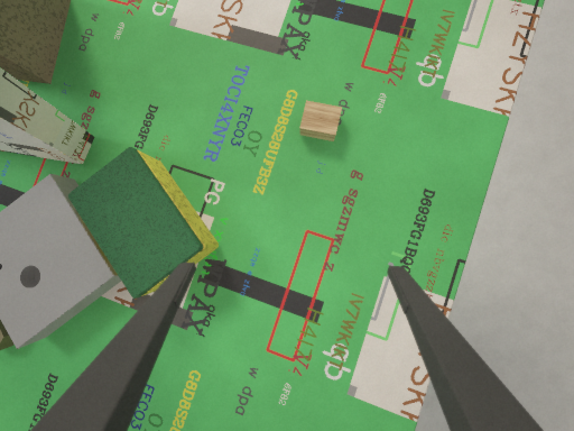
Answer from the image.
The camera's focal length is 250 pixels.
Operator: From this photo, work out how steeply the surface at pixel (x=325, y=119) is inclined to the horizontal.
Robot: 0 deg.
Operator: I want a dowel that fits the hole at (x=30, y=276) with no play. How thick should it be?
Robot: 2 centimetres.
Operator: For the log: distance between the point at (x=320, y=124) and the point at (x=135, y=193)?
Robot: 15 centimetres.
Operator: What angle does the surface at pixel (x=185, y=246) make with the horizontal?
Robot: 0 deg.
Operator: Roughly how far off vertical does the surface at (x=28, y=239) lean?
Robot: 90 deg.
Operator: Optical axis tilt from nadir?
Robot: 6 deg.
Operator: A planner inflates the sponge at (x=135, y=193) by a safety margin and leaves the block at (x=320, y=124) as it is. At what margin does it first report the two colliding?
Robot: 11 centimetres.
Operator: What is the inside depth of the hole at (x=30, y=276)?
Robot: 1 centimetre.
